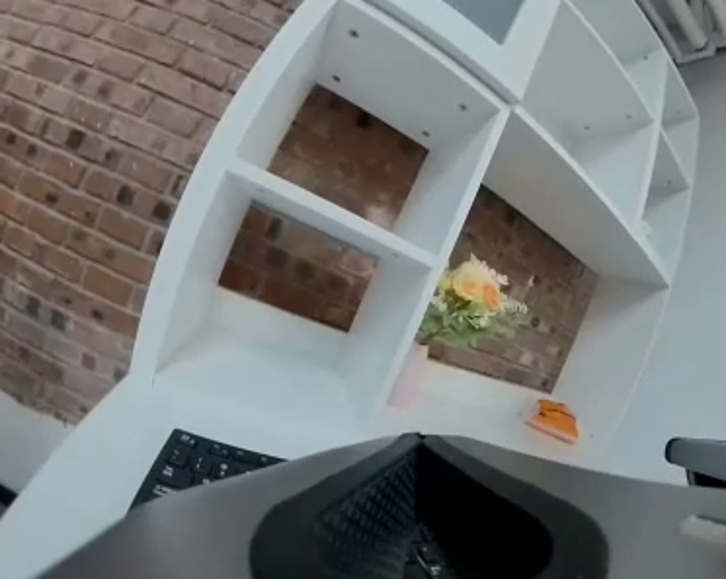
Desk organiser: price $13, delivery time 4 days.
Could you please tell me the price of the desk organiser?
$13
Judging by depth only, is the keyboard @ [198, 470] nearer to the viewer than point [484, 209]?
Yes
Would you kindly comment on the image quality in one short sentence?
The image is bright but slightly soft, with noticeable wide-angle distortion.
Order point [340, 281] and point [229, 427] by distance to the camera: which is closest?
Point [229, 427]
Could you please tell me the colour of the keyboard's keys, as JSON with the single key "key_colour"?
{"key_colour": "black"}
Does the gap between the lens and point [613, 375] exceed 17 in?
Yes
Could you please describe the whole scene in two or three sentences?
A white desk with a built-in shelving unit stands in front of a brick wall, seen at a tilt. A pink vase of yellow and orange flowers and a small orange item sit in one of the compartments, while a black keyboard lies on the desk. Dark and grey parts of the gripper fill the bottom of the view.
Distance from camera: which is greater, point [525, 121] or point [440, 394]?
Point [440, 394]
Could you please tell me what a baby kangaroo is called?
A joey
